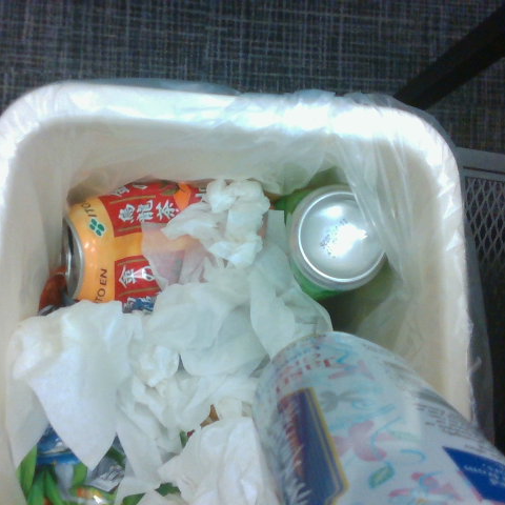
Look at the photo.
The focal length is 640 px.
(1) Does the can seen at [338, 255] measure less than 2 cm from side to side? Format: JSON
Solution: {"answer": false}
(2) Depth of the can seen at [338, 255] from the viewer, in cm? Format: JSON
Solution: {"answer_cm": 32.0}
